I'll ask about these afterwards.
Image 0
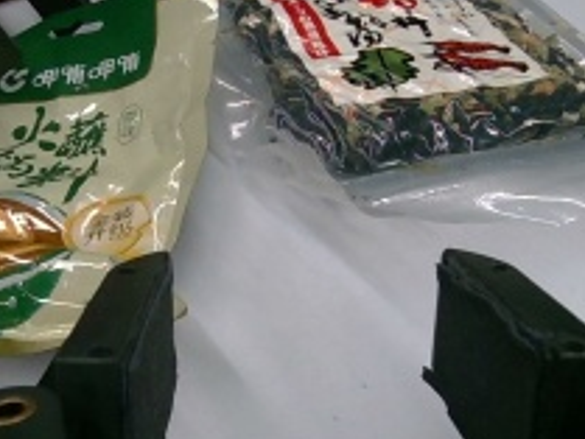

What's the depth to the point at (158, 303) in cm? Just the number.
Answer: 8.8
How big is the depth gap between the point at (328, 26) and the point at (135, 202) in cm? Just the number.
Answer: 8.7
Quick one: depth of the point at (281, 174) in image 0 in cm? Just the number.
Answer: 21.6
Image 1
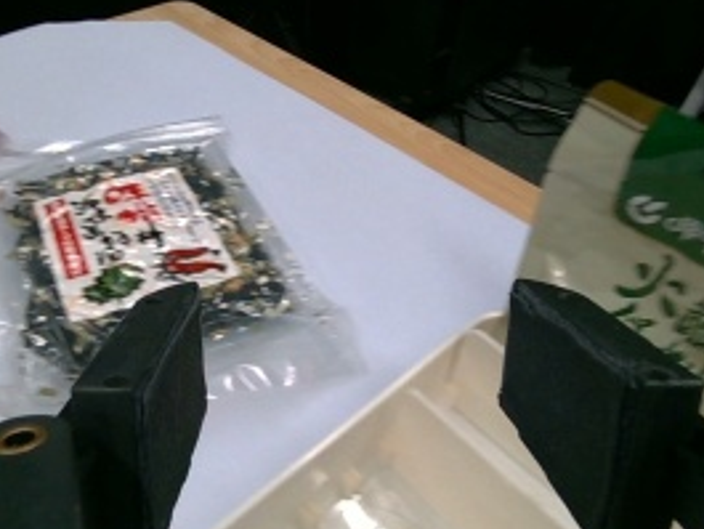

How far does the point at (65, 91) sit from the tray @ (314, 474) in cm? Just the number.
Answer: 42.2
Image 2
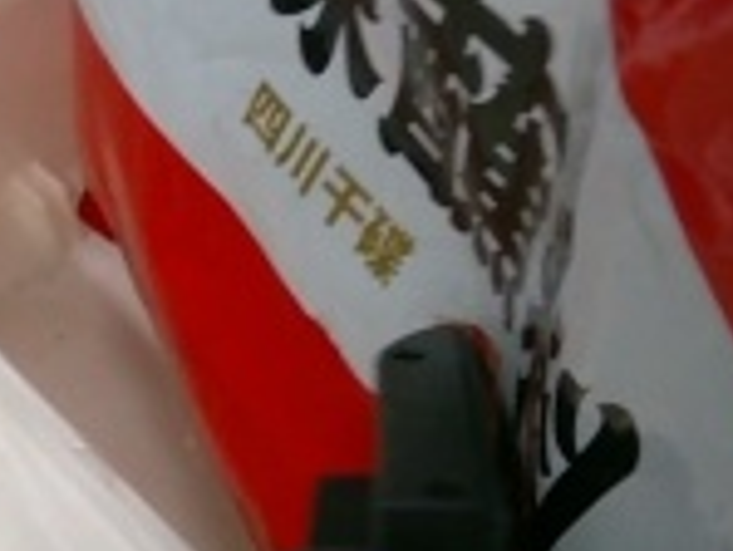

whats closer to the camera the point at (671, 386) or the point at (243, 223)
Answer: point at (671, 386)
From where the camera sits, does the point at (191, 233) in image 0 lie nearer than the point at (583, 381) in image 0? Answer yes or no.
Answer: No.
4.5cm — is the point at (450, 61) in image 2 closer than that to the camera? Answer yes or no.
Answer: No.
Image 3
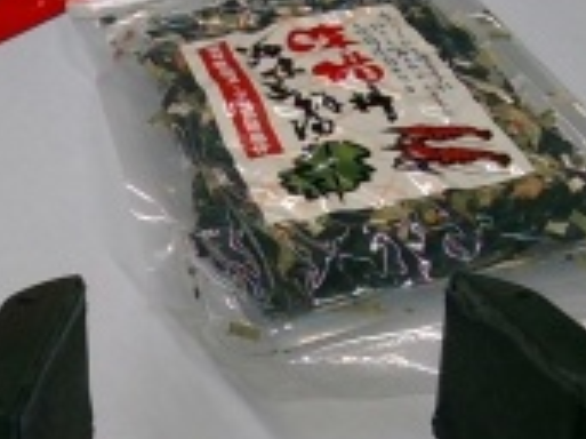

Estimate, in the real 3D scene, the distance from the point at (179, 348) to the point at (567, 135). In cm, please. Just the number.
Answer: 16.4
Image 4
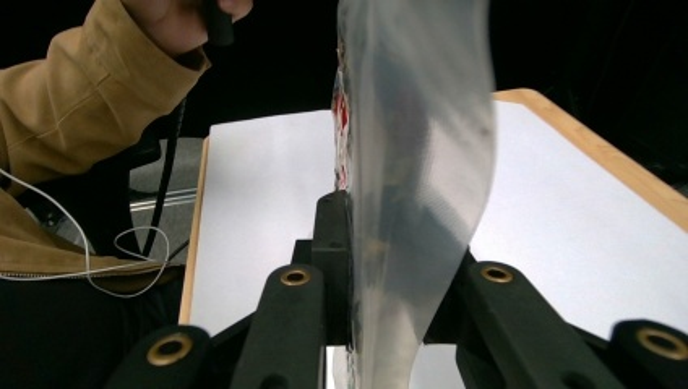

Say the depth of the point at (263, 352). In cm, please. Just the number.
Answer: 5.2
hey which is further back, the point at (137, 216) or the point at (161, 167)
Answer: point at (161, 167)
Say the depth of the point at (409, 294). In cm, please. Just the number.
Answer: 7.5
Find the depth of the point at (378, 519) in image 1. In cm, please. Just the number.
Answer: 25.9
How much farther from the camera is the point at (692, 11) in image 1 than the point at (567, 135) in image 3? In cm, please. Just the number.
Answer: 145.3
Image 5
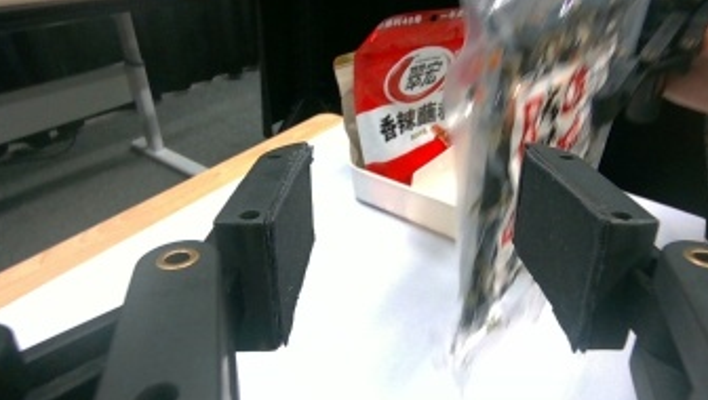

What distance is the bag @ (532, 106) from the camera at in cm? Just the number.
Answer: 19.2
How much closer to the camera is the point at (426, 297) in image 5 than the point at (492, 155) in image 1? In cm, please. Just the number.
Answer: 130.6
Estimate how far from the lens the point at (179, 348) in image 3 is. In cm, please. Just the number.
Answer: 22.8
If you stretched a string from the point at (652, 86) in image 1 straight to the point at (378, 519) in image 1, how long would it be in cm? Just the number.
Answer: 202.1
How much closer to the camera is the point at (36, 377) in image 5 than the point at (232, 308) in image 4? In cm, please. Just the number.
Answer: 25.6
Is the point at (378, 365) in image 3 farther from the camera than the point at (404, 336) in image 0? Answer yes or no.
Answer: Yes.
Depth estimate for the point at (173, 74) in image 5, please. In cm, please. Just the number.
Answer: 248.6
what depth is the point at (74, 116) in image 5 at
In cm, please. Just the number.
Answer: 168.5
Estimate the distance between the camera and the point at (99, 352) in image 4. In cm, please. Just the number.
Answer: 31.7
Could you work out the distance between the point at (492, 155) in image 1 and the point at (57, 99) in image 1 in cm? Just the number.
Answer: 141.6
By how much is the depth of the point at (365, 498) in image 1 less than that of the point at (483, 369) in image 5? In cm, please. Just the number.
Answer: 8.9
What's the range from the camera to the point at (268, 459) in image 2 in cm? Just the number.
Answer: 11.3
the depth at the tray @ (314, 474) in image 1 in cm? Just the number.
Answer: 23.1
